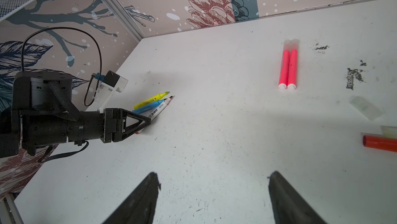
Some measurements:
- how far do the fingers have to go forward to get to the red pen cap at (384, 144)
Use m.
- 0.090 metres
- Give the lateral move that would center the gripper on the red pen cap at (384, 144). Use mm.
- Right: 231 millimetres
